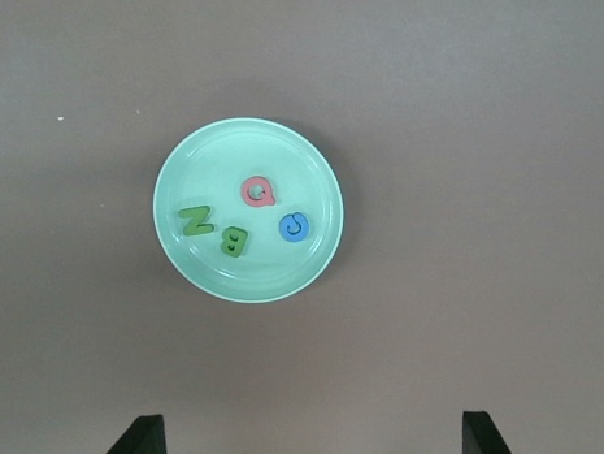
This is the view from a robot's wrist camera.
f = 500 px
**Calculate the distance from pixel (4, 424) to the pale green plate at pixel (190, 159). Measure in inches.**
16.5 inches.

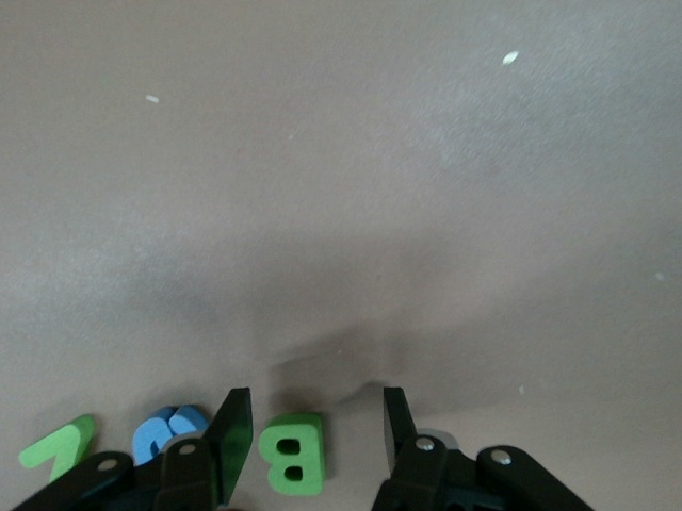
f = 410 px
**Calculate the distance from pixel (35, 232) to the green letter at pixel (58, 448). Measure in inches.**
3.6 inches.

